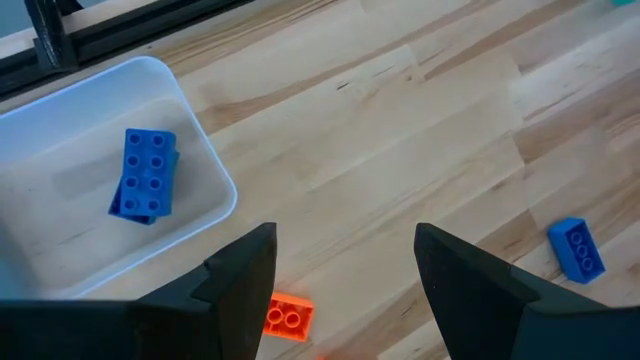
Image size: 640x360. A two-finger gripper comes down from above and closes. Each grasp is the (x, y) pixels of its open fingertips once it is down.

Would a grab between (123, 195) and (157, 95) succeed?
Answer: No

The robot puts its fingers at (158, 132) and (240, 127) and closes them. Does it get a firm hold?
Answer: No

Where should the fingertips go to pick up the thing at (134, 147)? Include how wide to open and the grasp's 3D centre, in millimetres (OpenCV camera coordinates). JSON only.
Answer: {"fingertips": [[128, 220], [175, 124]], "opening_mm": 87, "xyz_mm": [-139, -9, 263]}

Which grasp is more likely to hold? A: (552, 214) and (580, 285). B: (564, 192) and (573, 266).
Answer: A

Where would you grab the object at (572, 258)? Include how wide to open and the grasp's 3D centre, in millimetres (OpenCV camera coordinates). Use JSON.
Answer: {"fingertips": [[565, 211], [577, 284]], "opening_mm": 85, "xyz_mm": [283, 74, 364]}

